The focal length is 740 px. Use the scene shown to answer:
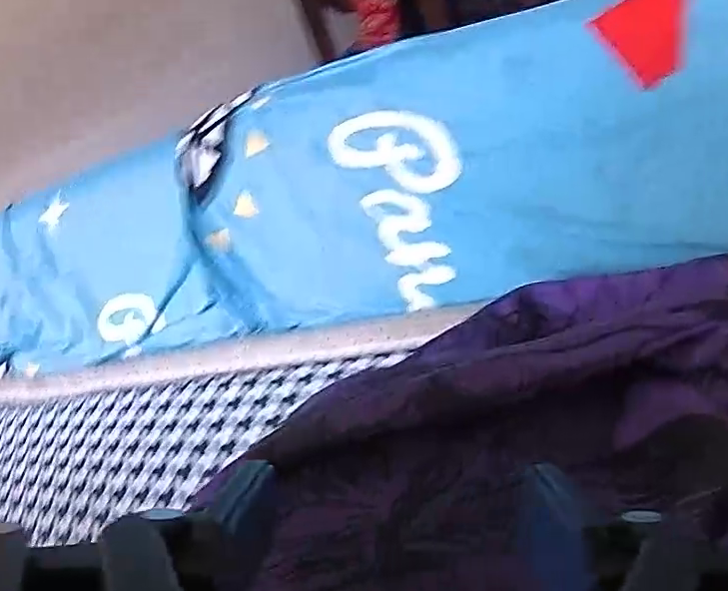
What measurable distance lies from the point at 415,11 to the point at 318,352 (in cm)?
124.2

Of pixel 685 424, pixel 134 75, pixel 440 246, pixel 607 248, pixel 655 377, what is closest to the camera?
pixel 685 424

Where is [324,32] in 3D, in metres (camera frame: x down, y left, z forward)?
(-0.705, 0.111, 1.910)

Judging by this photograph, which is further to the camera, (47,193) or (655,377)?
(47,193)

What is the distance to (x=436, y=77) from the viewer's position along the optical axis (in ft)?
1.46

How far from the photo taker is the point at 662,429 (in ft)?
0.60

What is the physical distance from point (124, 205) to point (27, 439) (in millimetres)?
226

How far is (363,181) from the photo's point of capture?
481mm

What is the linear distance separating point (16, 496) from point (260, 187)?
310 millimetres

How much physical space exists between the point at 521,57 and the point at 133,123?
1.45 metres

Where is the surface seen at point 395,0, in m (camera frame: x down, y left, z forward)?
(-0.631, -0.064, 1.504)

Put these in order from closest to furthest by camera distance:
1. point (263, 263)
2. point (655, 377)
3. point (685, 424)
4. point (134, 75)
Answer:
point (685, 424) < point (655, 377) < point (263, 263) < point (134, 75)

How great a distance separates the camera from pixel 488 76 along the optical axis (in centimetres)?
42.7

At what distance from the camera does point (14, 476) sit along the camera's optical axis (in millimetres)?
558

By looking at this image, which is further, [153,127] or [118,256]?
[153,127]

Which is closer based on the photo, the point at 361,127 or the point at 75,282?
the point at 361,127

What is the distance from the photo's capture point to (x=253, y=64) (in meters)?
1.91

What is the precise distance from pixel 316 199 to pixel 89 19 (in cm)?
139.5

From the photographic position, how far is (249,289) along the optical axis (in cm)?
54.6

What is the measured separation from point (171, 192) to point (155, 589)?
0.52m

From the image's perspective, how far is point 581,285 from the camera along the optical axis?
39.8 centimetres

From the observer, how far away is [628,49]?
0.38 metres

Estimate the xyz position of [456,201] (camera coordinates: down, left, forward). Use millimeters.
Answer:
(-58, -57, 455)
